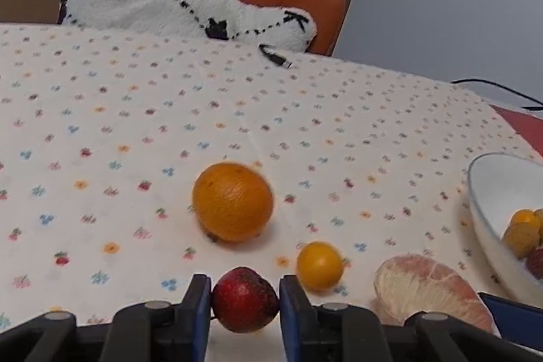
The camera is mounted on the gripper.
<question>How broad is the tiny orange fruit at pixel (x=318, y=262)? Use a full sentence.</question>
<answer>The tiny orange fruit at pixel (x=318, y=262) is approximately 2.3 cm in width.</answer>
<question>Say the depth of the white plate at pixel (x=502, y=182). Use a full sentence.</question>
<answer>From the lens, the white plate at pixel (x=502, y=182) is about 33.3 cm away.</answer>
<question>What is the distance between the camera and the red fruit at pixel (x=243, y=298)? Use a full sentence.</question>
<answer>The depth of the red fruit at pixel (x=243, y=298) is 14.3 cm.</answer>
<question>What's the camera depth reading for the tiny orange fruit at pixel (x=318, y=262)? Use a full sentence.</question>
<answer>In this image, the depth of the tiny orange fruit at pixel (x=318, y=262) is roughly 21.8 cm.</answer>
